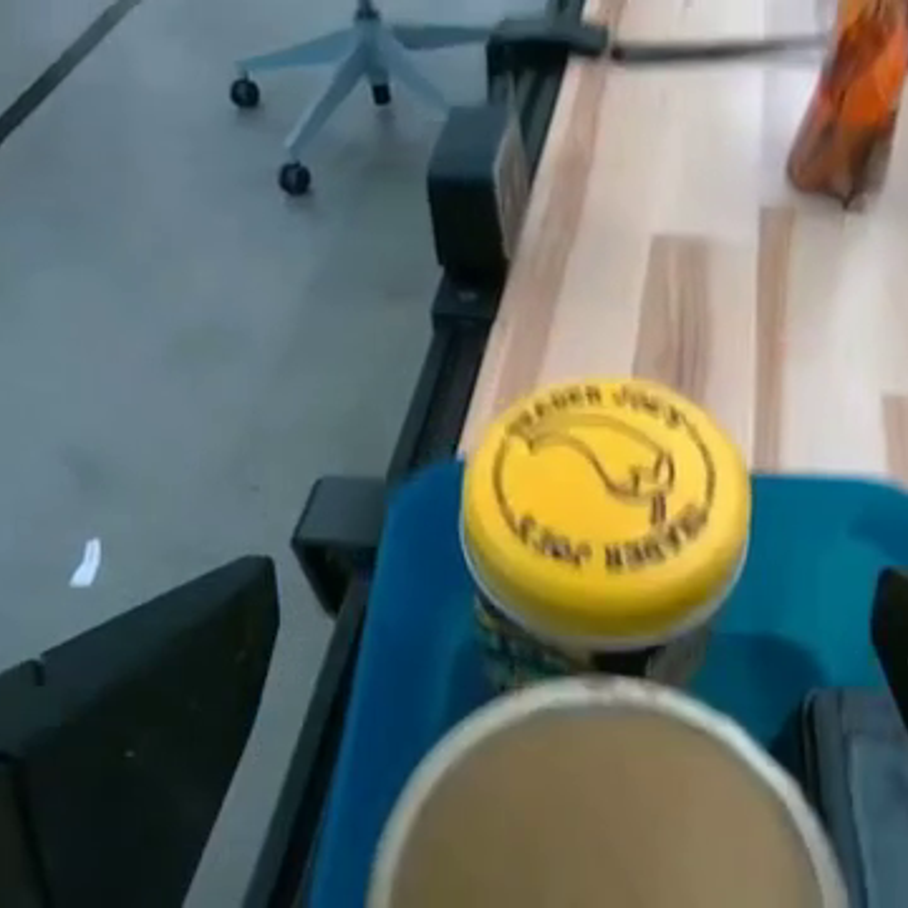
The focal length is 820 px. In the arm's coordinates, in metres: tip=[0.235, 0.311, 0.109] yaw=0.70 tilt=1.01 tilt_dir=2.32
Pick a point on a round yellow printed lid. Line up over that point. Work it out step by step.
Round yellow printed lid: pixel (609, 505)
Spot straight below the gripper: (586, 668)
Offset right in the picture ≈ 0.004 m
Offset up in the picture ≈ 0.024 m
Picture right, in the arm's axes = (cos(yaw), sin(yaw)) = (cos(0.70), sin(0.70)) = (0.765, 0.644)
Picture up, in the arm's axes = (-sin(yaw), cos(yaw)) = (-0.644, 0.765)
Move = offset right * picture right + offset up * picture up = 0.004 * (0.765, 0.644) + 0.024 * (-0.644, 0.765) = (-0.012, 0.021) m
Target = tip + move = (0.235, 0.311) + (-0.012, 0.021) = (0.223, 0.332) m
Length of the move = sqrt((-0.012)^2 + 0.021^2) = 0.024 m
Already lined up (within 0.02 m)? 0.024 >= 0.02, so no
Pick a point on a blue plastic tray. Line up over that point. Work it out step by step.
Blue plastic tray: pixel (823, 568)
Spot straight below the gripper: (586, 668)
Offset right in the picture ≈ 0.059 m
Offset up in the picture ≈ 0.046 m
Picture right, in the arm's axes = (cos(yaw), sin(yaw)) = (cos(0.70), sin(0.70)) = (0.765, 0.644)
Picture up, in the arm's axes = (-sin(yaw), cos(yaw)) = (-0.644, 0.765)
Move = offset right * picture right + offset up * picture up = 0.059 * (0.765, 0.644) + 0.046 * (-0.644, 0.765) = (0.016, 0.073) m
Target = tip + move = (0.235, 0.311) + (0.016, 0.073) = (0.251, 0.384) m
Length of the move = sqrt(0.016^2 + 0.073^2) = 0.075 m
Already lined up (within 0.02 m)? 0.075 >= 0.02, so no
